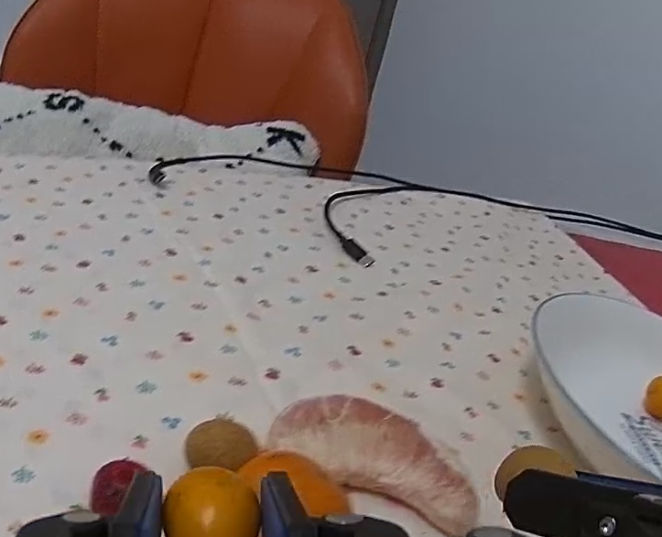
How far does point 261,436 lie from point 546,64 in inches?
49.40

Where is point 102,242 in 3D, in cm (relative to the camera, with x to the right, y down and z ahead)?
(-13.2, -1.6, 38.0)

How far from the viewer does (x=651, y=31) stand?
42.55 inches

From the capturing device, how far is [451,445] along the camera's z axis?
11.96 inches

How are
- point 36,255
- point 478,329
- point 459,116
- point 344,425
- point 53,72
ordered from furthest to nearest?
point 459,116
point 53,72
point 478,329
point 36,255
point 344,425

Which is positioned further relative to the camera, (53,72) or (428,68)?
(428,68)

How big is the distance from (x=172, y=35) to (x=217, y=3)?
7.7 centimetres

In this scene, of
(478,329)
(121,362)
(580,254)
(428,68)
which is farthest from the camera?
(428,68)

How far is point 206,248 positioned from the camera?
16.17 inches

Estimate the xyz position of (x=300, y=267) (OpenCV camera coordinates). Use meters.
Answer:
(-0.019, -0.001, 0.424)

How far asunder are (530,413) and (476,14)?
1371 mm

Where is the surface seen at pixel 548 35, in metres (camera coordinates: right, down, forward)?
(0.462, -0.485, 1.314)

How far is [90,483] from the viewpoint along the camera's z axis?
0.22 m

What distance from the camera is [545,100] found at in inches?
52.36

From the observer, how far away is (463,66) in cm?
155.8

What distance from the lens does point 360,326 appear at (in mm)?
376

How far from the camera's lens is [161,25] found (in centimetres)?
86.0

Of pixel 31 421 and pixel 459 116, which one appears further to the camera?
pixel 459 116

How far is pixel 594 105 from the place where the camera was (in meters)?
1.21

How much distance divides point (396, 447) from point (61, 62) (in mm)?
734

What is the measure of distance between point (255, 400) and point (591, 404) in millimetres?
200

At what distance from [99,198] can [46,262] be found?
10.0cm
